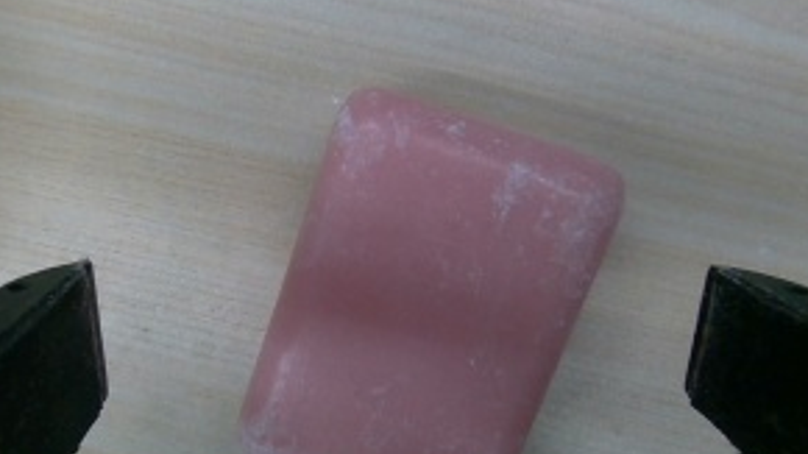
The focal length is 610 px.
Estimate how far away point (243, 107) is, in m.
0.136
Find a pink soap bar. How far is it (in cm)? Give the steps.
Location: (433, 304)
Opposite edges: (291, 259), (555, 365)
Apparent span = √((555 - 291)² + (365 - 259)²) = 284 px
Actual span ≈ 5.2 cm
Distance from the camera = focal length · actual span / apparent span = 610 · 5.2 / 284 = 11.2 cm
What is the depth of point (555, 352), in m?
0.110
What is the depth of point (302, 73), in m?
0.133
